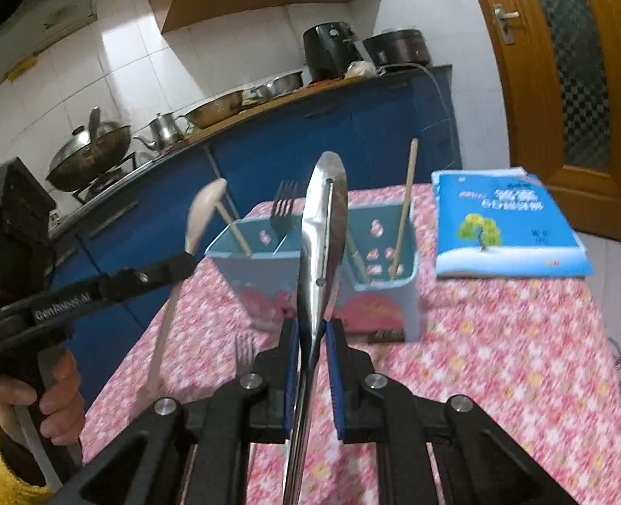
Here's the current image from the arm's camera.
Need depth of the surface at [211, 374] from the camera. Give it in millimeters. The depth is 268 millimeters.
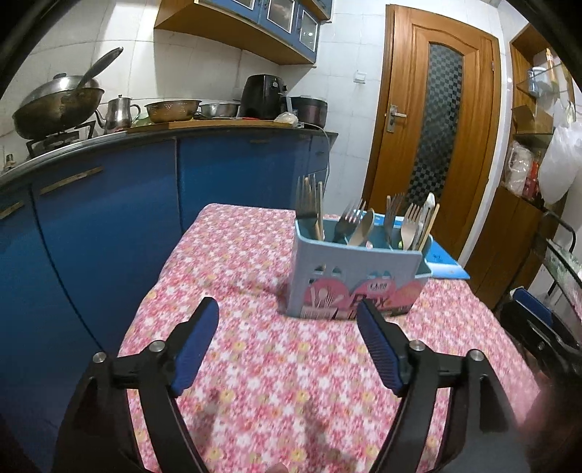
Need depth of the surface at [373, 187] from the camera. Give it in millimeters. The depth is 1362 millimeters.
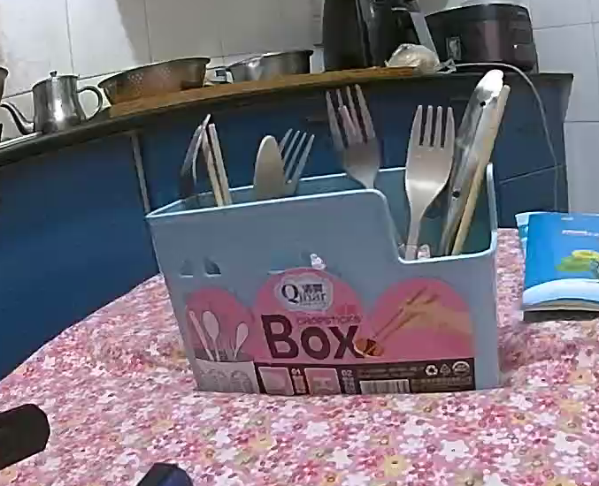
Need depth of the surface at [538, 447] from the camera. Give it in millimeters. The depth is 194 millimeters.
